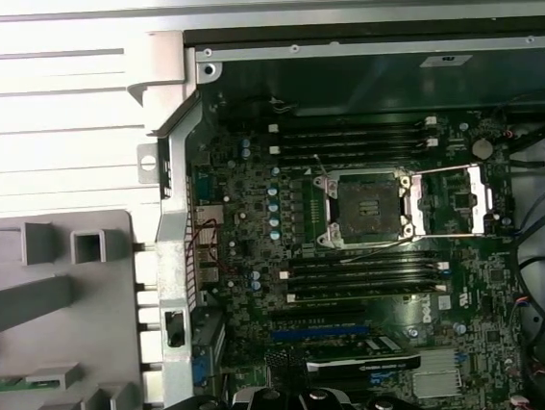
whether the surface at (217,347) is farther from the viewer than the surface at (68,124)
Return a boolean. -> false
whether the surface at (370,166) is farther from the viewer than the surface at (262,67)
Return a boolean. -> true
whether the surface at (435,42) is farther from the viewer than the surface at (80,264)
Return a boolean. -> false
Looking at this photo, what's the depth of the surface at (232,264)? Round it. Write numbers in words. -> thirty-six centimetres
